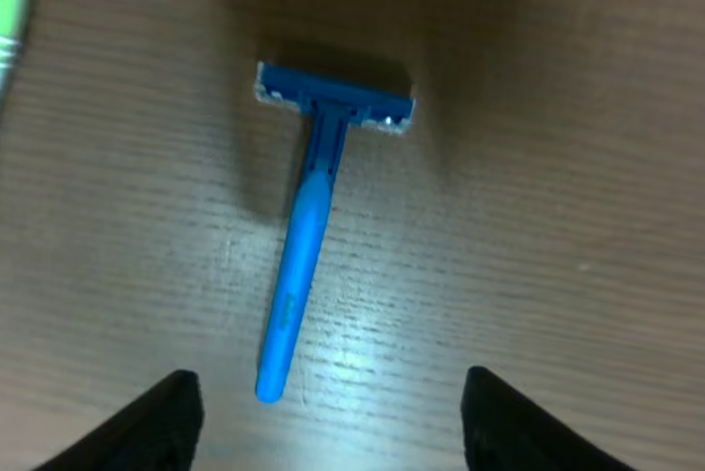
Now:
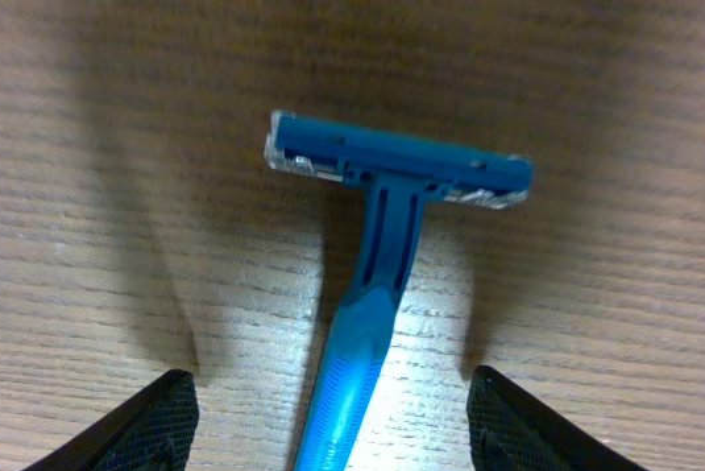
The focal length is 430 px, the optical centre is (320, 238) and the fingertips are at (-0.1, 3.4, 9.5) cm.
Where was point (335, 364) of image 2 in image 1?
[293, 228]
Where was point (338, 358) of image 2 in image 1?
[296, 222]
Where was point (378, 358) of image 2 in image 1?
[321, 221]
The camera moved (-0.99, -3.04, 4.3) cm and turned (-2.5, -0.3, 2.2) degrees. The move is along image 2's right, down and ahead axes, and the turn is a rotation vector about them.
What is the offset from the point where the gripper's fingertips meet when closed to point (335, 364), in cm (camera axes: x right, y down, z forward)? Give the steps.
Match in image 1: (293, 228)
Lens distortion: small
With the camera's turn undone = (293, 228) rotated by (2.5, 0.3, -2.2) degrees = (294, 210)
Shift in y = 210 − 364 = -154 px
Pixels from centre = 210 − 238 = -28 px
Depth = (focal length × move down − pixels from centre × move ahead) / shift = (430 × (-3.04) − (-28) × 4.3) / (-154) = (-1307.2 − (-120.4)) / (-154) = -1186.8 / (-154) = 7.7 cm
Right of the camera = (x − centre x) × depth / focal length = (335 − 320) × 7.7 / 430 = 0.3 cm
Down from the camera = (y − centre y) × depth / focal length = (364 − 238) × 7.7 / 430 = 2.3 cm
Offset = (right, down, depth) − fingertips = (0.3, 2.3, 7.7) − (-0.1, 3.4, 9.5) = (0.4, -1.1, -1.8) cm
Between the fingers? maybe
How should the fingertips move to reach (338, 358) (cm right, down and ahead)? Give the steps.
Match in image 1: (296, 222)
Lens distortion: small
With the camera's turn undone = (296, 222) rotated by (2.5, 0.3, -2.2) degrees = (297, 204)
Shift in y = 204 − 358 = -154 px
Pixels from centre = 204 − 238 = -34 px
Depth = (focal length × move down − pixels from centre × move ahead) / shift = (430 × (-3.04) − (-34) × 4.3) / (-154) = (-1307.2 − (-146.2)) / (-154) = -1161 / (-154) = 7.5 cm
Right of the camera = (x − centre x) × depth / focal length = (338 − 320) × 7.5 / 430 = 0.3 cm
Down from the camera = (y − centre y) × depth / focal length = (358 − 238) × 7.5 / 430 = 2.1 cm
Offset = (right, down, depth) − fingertips = (0.3, 2.1, 7.5) − (-0.1, 3.4, 9.5) = (0.4, -1.3, -2.0) cm
Between the fingers? no
